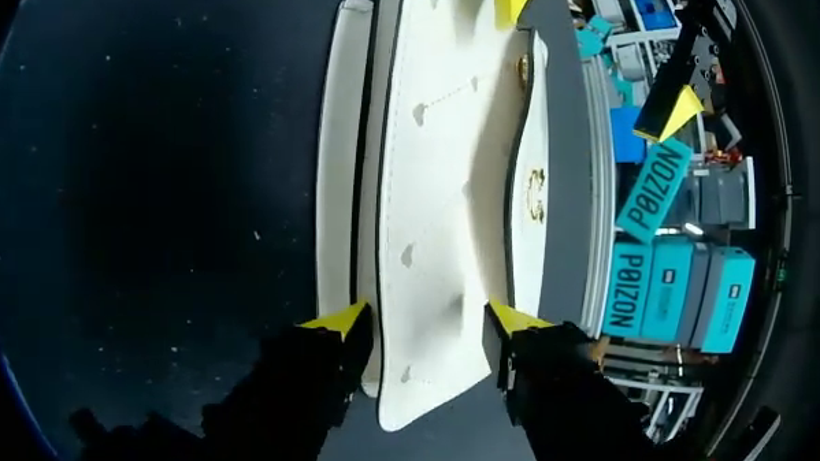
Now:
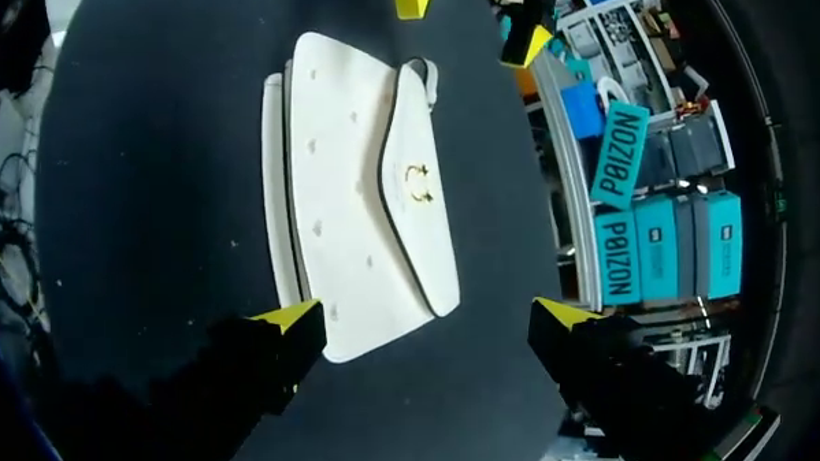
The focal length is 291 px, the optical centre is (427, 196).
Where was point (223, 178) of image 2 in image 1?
[250, 130]
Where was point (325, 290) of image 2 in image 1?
[401, 344]
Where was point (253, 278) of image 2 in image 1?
[274, 291]
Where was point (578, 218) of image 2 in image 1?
[599, 240]
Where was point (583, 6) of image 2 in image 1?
[636, 29]
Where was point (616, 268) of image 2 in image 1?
[623, 300]
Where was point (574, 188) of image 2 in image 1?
[602, 209]
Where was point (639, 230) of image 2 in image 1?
[655, 268]
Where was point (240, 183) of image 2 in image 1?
[275, 143]
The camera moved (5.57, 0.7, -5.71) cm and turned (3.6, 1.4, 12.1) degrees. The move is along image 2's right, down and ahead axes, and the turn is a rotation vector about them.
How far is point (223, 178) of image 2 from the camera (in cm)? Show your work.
Same point in image 1: (250, 130)
Lens distortion: too large to triangulate
Depth ≈ 15.7 cm
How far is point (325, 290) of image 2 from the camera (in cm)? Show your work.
Same point in image 1: (401, 344)
Lens distortion: too large to triangulate
Depth ≈ 14.5 cm
